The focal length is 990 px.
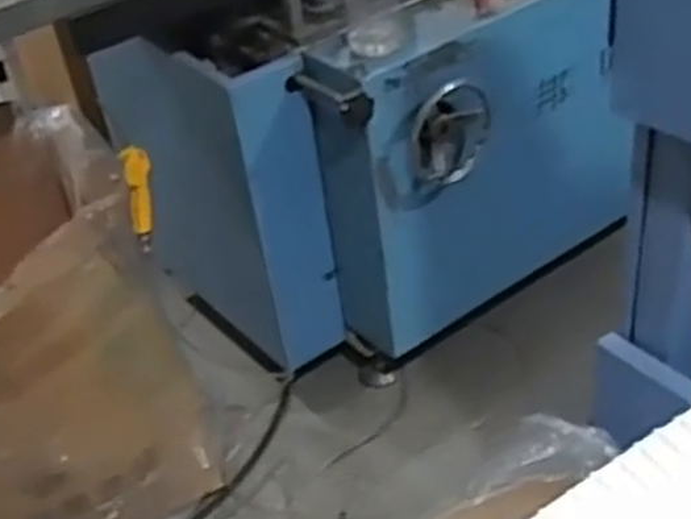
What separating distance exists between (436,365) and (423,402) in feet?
0.329

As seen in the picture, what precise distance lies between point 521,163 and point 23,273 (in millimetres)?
938

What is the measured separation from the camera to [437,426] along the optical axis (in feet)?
6.716

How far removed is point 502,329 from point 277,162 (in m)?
0.679

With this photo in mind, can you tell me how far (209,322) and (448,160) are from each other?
81.9 cm

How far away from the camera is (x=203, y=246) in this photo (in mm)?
2255

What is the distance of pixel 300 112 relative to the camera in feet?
5.822

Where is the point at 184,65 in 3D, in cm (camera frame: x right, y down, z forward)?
(-28.1, -33.7, 180.8)

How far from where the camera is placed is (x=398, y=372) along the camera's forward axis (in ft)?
7.056

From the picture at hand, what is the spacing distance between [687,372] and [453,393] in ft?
3.742

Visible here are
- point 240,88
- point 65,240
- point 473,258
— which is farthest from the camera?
point 473,258

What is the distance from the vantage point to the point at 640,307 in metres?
1.007

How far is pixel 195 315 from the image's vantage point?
239.9 cm

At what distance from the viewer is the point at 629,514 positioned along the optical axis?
589mm

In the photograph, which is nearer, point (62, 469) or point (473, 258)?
point (62, 469)

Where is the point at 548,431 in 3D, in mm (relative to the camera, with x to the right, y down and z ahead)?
(222, 188, 1062)

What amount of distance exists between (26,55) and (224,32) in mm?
966

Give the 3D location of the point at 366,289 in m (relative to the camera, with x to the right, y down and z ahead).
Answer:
(0.042, 0.061, 1.959)

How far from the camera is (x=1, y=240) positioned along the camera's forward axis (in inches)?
78.20

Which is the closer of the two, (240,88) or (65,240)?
(65,240)

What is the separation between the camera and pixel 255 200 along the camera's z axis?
1.803 m

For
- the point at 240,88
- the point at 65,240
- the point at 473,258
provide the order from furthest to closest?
the point at 473,258, the point at 240,88, the point at 65,240
